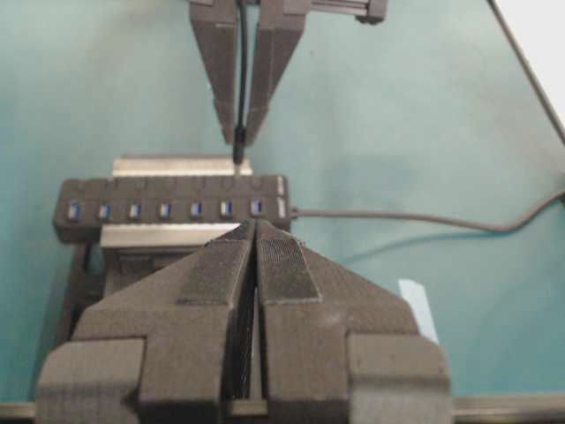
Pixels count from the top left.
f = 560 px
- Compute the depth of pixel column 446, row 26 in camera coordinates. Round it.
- 0.65 m
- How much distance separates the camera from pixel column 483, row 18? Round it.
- 0.66 m
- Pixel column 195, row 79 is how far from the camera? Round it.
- 0.57 m
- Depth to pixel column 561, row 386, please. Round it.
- 0.37 m
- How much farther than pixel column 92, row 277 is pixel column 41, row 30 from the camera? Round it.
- 0.21 m
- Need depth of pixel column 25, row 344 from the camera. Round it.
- 0.38 m
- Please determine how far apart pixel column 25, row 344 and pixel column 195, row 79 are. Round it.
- 0.31 m
